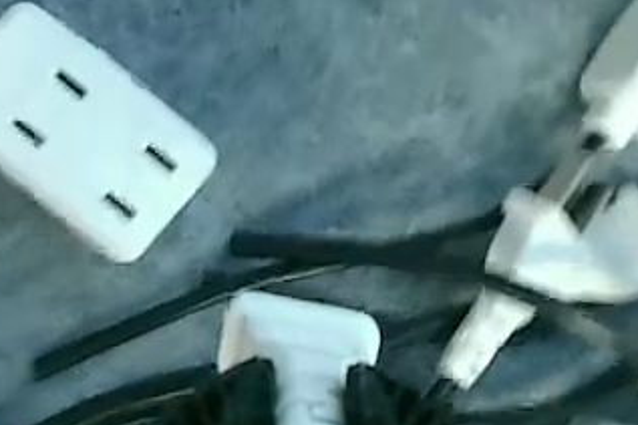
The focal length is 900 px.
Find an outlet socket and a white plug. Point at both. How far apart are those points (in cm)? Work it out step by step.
Outlet socket: at (77, 129), depth ≈ 17.4 cm
White plug: at (298, 349), depth ≈ 13.7 cm
Gap in the image plane ≈ 5.9 cm
Depth gap = 17.4 - 13.7 = 3.7 cm
Distance = √(gap in the image plane² + depth gap²) = √(5.9² + 3.7²) = 7.0 cm
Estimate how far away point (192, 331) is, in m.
0.199
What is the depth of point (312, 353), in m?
0.137
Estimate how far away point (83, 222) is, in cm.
17.5
